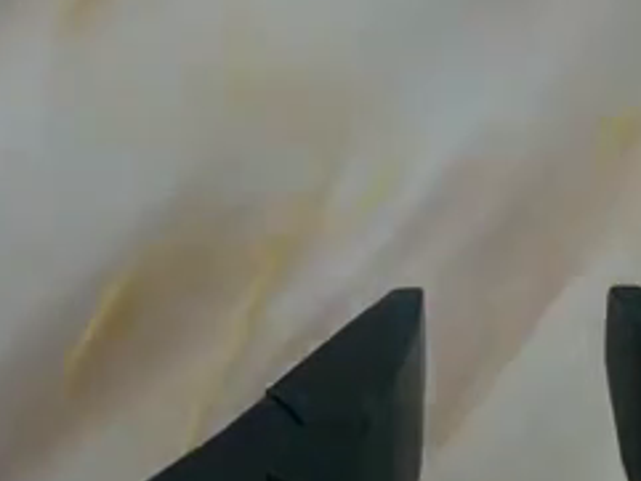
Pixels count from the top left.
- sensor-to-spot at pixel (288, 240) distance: 204 mm
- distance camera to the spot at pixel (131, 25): 203 mm
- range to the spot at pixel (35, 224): 196 mm
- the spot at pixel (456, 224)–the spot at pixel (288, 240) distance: 41 mm
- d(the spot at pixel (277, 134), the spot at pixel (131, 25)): 42 mm
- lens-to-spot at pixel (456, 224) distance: 210 mm
